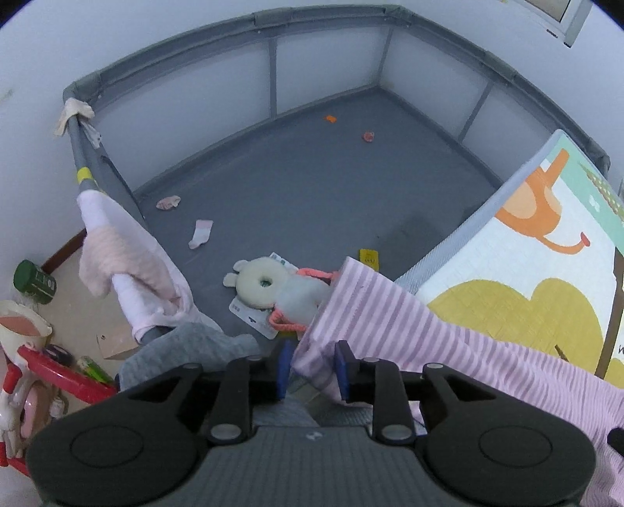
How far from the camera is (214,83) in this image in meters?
0.89

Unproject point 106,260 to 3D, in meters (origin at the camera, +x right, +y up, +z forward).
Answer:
(-0.252, 0.014, 0.288)

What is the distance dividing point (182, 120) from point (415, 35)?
1.23 meters

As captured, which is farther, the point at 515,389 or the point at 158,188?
the point at 158,188

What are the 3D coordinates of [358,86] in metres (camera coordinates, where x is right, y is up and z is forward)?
(0.265, 1.081, 1.435)

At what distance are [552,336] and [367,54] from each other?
1.61 meters

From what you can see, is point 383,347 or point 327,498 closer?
point 327,498

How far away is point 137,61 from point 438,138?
1.47m

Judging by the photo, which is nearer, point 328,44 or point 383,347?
point 383,347

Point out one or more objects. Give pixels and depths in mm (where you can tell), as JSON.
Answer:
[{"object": "plush toy", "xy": [273, 285], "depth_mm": 937}, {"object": "small sock", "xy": [201, 234], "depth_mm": 1030}, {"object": "grey mesh playpen", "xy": [312, 176]}, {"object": "grey garment", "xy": [183, 351]}]

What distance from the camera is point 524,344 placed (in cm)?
19.2

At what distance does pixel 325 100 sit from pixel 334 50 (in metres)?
0.31

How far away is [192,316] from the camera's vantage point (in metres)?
0.41

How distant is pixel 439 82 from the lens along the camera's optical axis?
46.65 inches

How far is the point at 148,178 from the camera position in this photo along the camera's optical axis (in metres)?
1.05

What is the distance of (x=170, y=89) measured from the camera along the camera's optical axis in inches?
30.86

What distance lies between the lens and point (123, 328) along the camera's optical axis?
733mm

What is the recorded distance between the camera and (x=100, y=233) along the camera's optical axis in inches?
11.71
